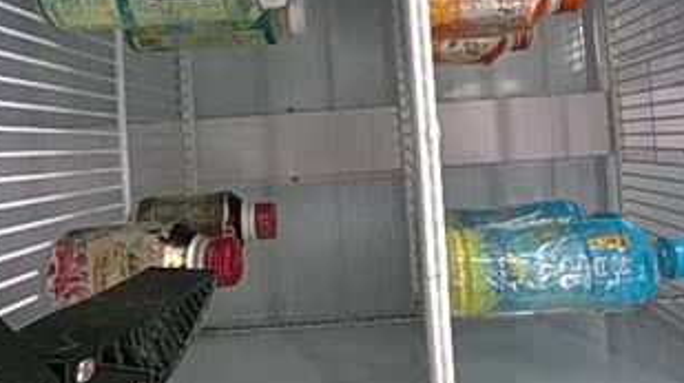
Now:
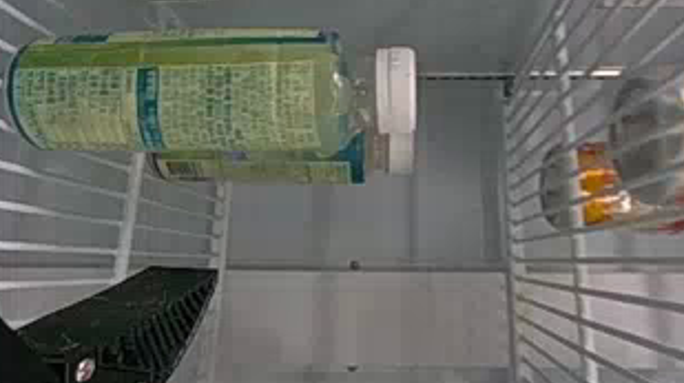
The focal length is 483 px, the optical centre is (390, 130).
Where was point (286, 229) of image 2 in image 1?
[237, 88]
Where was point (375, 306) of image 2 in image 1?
[306, 136]
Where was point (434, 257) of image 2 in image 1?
[348, 100]
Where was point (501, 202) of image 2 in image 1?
[394, 56]
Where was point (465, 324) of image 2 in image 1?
[370, 142]
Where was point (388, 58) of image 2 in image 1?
out of view
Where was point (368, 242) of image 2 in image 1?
[299, 93]
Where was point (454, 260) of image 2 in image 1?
[363, 100]
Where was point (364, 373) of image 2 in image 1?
[304, 183]
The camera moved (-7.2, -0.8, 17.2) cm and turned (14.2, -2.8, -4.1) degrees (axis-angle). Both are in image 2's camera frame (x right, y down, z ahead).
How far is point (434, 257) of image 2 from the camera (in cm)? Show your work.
Same point in image 1: (348, 100)
Lens distortion: small
Corrected for the turn = (348, 100) rotated by (-14.2, 2.8, 4.1) degrees = (369, 218)
Parallax in x = 369 - 434 = -65 px
Pixels from centre = 369 - 390 = -21 px
Depth = (focal length × move right - pixels from centre × move ahead) / parallax = (483 × (-7.2) - (-21) × 17.2) / (-65) = (-3477.6 - (-361.2)) / (-65) = -3116.4 / (-65) = 47.9 cm
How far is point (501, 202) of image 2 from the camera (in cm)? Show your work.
Same point in image 1: (394, 56)
Lens distortion: small
Corrected for the turn = (394, 56) rotated by (-14.2, 2.8, 4.1) degrees = (419, 178)
Parallax in x = 419 - 501 = -82 px
Pixels from centre = 419 - 390 = 29 px
Depth = (focal length × move right - pixels from centre × move ahead) / parallax = (483 × (-7.2) - 29 × 17.2) / (-82) = (-3477.6 - 498.8) / (-82) = -3976.4 / (-82) = 48.5 cm
